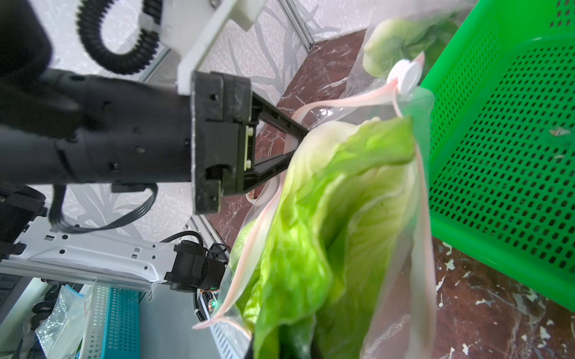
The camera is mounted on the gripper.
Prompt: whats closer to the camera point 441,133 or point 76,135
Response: Point 76,135, by the look of it.

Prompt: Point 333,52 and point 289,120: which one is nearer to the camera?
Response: Point 289,120, I think.

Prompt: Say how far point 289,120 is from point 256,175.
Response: About 4.6 centimetres apart.

